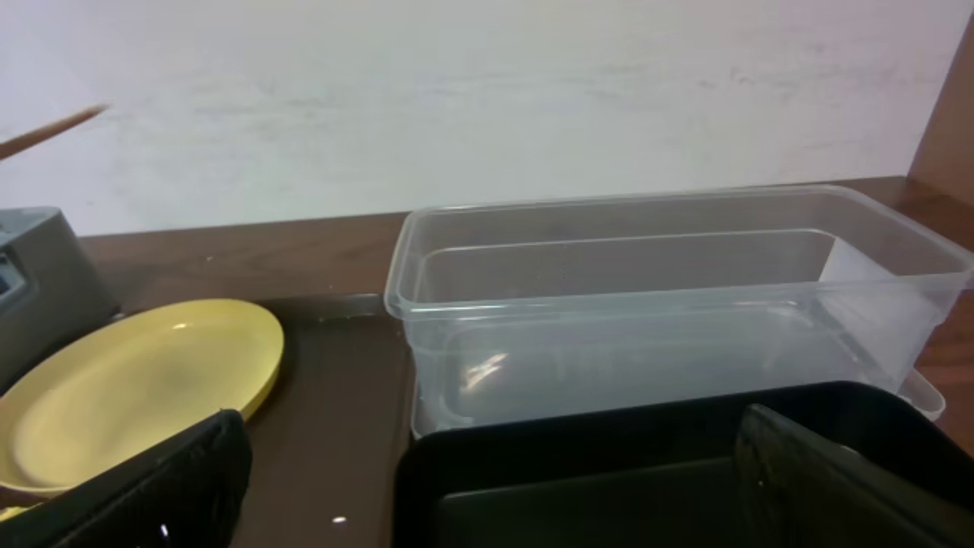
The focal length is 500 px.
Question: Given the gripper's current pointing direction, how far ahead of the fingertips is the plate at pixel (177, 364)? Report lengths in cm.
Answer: ~24.0 centimeters

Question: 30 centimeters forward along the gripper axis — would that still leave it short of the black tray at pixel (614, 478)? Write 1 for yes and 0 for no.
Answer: 0

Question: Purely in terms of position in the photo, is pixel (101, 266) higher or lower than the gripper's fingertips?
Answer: Higher

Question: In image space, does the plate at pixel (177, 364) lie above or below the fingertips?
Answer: Above

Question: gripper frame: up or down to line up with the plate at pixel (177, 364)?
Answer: Down

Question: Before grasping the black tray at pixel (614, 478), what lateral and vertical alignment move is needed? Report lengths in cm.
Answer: 7.2 centimeters to the right; 14.4 centimeters down

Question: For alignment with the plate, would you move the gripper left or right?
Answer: Left

